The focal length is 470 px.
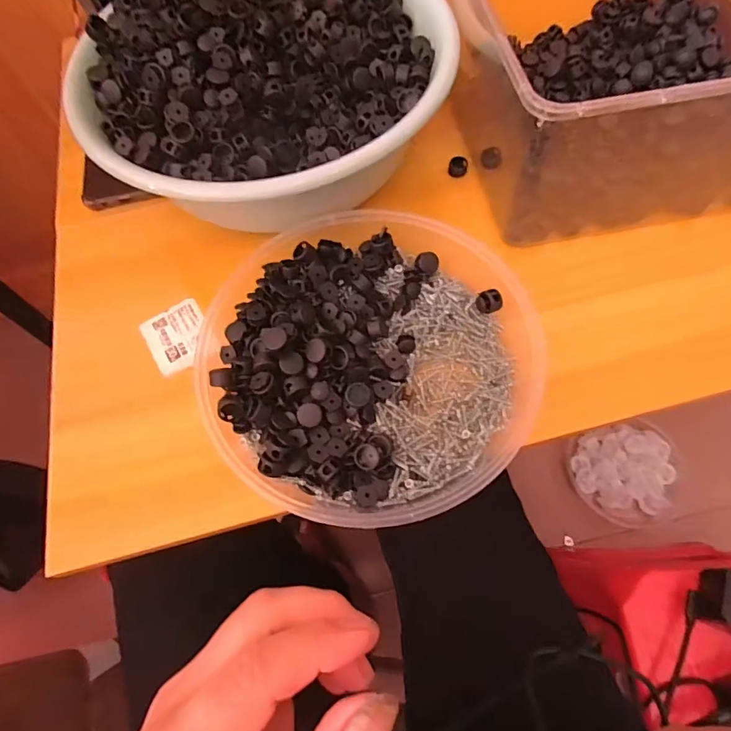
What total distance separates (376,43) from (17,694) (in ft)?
2.207

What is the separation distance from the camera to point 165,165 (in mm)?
328

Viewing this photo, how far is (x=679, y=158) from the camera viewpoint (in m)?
0.392

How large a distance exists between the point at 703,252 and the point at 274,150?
0.350 meters

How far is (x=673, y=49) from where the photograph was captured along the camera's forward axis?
1.409 ft

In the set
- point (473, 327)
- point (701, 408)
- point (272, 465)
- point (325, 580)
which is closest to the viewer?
point (272, 465)

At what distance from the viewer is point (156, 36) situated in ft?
1.137

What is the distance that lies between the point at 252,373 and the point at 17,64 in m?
0.624

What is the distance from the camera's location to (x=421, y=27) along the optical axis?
0.394 metres

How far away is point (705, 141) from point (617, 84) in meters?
0.093

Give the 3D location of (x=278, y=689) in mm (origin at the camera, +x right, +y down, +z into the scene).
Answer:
(-27, 102, 148)

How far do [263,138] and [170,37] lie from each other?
3.94 inches

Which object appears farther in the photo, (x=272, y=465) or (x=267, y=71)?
(x=267, y=71)

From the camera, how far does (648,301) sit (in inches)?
15.15

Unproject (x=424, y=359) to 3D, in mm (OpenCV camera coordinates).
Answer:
(43, -4, 342)

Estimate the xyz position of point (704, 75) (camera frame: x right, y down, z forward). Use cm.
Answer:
(30.4, -26.0, 42.0)

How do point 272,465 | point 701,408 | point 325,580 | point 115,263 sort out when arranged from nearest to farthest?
point 272,465 → point 115,263 → point 325,580 → point 701,408

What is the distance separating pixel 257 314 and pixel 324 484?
131mm

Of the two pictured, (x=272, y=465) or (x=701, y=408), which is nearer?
(x=272, y=465)

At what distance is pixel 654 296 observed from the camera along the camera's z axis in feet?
1.263

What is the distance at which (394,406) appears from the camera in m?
0.328

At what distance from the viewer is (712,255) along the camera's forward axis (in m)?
0.380
